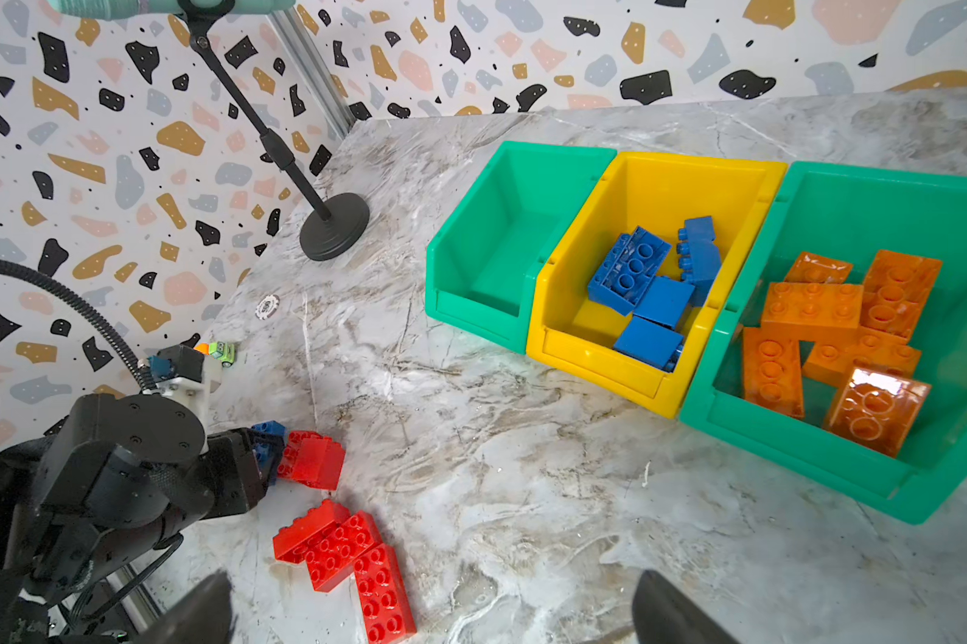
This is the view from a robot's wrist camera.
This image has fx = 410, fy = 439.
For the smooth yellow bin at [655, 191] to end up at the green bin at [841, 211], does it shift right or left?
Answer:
right
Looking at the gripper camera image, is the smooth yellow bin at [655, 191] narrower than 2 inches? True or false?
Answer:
false
